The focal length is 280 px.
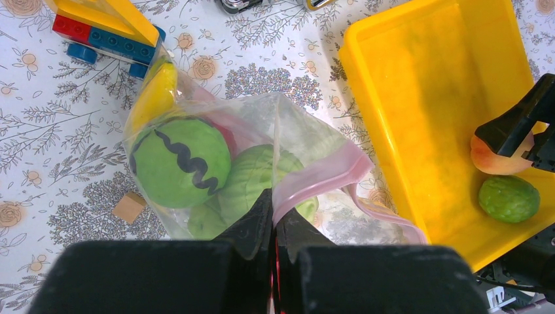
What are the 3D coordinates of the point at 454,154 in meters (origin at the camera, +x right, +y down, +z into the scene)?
(0.278, -0.008, 0.442)

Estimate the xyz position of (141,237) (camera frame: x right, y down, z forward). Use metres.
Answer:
(-0.171, 0.096, 0.348)

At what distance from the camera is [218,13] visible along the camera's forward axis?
1.162ft

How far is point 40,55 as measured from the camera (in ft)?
1.03

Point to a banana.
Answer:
(154, 98)

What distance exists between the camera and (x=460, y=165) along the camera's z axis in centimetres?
44.6

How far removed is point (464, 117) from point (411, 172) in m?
0.13

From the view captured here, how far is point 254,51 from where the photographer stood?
367 millimetres

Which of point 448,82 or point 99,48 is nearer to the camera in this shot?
point 99,48

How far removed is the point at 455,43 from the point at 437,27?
0.04m

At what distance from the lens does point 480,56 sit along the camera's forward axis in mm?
432

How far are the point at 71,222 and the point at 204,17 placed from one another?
29.7 cm

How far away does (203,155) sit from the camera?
0.23 m

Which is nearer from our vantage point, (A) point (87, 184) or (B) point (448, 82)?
(A) point (87, 184)

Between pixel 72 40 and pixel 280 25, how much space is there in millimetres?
248

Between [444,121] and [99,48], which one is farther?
[444,121]

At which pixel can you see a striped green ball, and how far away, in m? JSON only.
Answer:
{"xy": [179, 160], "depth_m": 0.222}

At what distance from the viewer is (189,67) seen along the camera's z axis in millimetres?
350

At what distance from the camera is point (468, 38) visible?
43.5 centimetres
